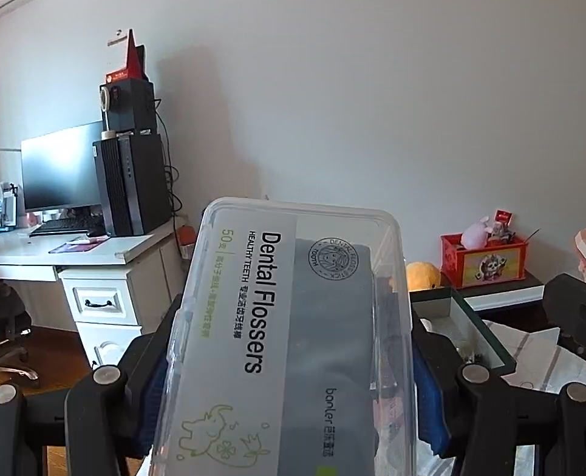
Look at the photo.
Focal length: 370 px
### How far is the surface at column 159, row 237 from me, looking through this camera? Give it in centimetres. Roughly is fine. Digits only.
134

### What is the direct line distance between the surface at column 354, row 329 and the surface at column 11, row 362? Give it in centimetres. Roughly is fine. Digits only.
221

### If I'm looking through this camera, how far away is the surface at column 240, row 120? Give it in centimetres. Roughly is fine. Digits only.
149

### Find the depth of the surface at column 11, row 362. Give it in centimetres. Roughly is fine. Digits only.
152

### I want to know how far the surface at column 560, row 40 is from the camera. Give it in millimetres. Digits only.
1243

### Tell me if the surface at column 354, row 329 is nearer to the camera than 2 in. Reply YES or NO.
NO

